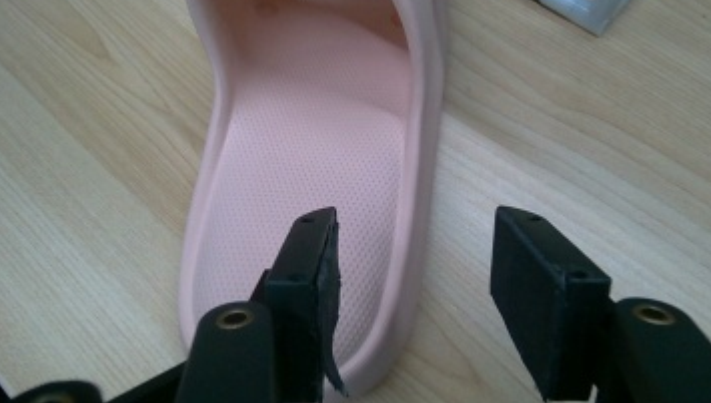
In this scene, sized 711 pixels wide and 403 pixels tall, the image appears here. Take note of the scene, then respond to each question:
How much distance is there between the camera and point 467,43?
0.219m

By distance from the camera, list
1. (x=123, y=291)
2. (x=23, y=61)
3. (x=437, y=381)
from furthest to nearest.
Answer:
(x=23, y=61) → (x=123, y=291) → (x=437, y=381)

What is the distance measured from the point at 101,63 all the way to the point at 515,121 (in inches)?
8.27

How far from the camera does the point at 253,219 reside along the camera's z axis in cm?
15.6

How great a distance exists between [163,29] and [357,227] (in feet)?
0.546

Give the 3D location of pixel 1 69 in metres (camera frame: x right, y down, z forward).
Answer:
(-0.182, -0.068, 0.235)

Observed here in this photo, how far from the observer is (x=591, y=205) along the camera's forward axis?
7.08 inches

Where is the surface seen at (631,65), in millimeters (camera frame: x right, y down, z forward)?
(136, -67, 206)

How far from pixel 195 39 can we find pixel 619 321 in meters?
0.233

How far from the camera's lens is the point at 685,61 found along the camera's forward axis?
205mm

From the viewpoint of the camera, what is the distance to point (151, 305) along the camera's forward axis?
0.179 m

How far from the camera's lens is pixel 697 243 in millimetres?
169

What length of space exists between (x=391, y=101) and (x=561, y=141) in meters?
0.082

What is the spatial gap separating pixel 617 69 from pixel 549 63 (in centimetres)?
3.3

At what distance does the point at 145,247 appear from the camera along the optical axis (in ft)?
0.620

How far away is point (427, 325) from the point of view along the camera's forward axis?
166 millimetres

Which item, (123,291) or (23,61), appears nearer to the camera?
(123,291)

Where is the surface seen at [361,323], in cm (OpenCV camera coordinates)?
(0.2, 4.0, 14.1)

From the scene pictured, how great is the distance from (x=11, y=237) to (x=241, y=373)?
19.3cm

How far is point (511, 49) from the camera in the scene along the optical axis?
21.5cm

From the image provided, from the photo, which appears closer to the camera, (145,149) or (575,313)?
(575,313)

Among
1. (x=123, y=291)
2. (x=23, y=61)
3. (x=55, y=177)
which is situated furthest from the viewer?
(x=23, y=61)
